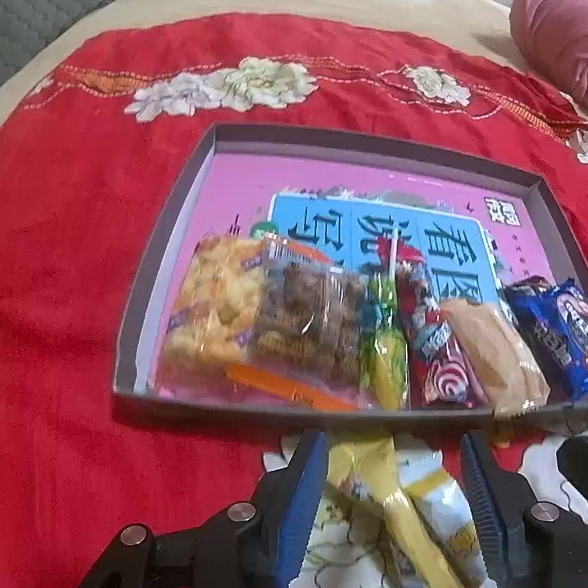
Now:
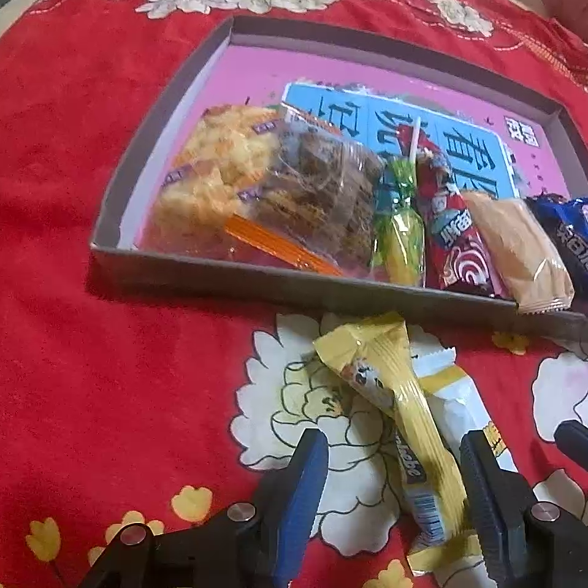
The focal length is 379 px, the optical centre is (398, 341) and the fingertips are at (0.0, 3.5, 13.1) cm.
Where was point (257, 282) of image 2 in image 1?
[260, 417]
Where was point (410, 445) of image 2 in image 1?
[400, 546]
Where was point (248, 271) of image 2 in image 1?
[251, 411]
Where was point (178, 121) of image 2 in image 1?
[175, 246]
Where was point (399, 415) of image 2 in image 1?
[389, 523]
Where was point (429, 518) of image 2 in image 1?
out of view
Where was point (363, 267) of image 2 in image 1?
[353, 388]
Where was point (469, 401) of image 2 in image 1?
[453, 502]
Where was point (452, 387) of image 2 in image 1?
[437, 490]
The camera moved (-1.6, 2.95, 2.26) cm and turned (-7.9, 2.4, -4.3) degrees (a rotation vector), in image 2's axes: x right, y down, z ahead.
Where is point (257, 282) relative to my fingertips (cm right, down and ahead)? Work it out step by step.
Same point in image 1: (260, 417)
Lens distortion: too large to triangulate
Depth by eye ≈ 13.9 cm
Right of the camera ≈ -5.5 cm
Down from the camera ≈ -2.3 cm
From the fingertips = (right, down, depth) - fingertips = (-5.5, -2.3, 13.9) - (0.0, 3.5, 13.1) = (-5.5, -5.8, 0.8) cm
Between the fingers? no
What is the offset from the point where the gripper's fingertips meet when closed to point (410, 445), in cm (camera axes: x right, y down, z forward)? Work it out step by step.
Same point in image 1: (400, 546)
Lens distortion: large, but it has little effect on this depth
Without the rotation = (400, 546) rotated by (7.9, -2.4, 4.3) degrees = (372, 482)
Shift in x = 372 - 410 = -38 px
Pixels from centre = 372 - 398 = -26 px
Depth = (focal length * move right - pixels from centre * move ahead) / shift = (379 * (-1.6) - (-26) * 2.26) / (-38) = (-606.4 - (-58.76)) / (-38) = -547.64 / (-38) = 14.4 cm
Right of the camera = (x - centre x) * depth / focal length = (410 - 398) * 14.4 / 379 = 0.5 cm
Down from the camera = (y - centre y) * depth / focal length = (445 - 341) * 14.4 / 379 = 4.0 cm
From the fingertips = (right, down, depth) - fingertips = (0.5, 4.0, 14.4) - (0.0, 3.5, 13.1) = (0.5, 0.5, 1.3) cm
Between the fingers? maybe
